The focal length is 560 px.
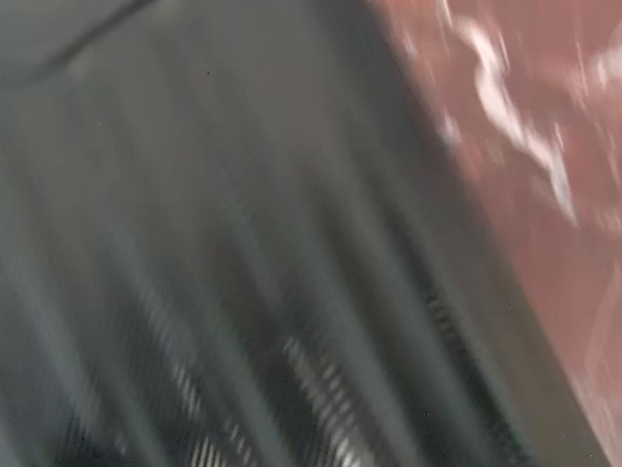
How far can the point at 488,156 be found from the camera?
0.304 meters

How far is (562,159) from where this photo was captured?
0.299 meters

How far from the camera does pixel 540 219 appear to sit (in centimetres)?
30.4

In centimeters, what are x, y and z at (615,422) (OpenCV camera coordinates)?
(16.2, 9.2, 30.8)

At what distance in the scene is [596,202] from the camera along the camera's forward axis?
0.299m

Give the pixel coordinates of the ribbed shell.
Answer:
(43, 234)

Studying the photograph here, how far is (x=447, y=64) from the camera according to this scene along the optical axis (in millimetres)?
302

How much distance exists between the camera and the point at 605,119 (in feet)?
0.965

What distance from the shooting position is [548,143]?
0.982 ft

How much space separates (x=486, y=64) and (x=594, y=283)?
12.3 cm

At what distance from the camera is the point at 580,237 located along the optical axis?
0.302m

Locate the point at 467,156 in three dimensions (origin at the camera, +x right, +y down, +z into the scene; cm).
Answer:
(8.5, -4.0, 30.6)
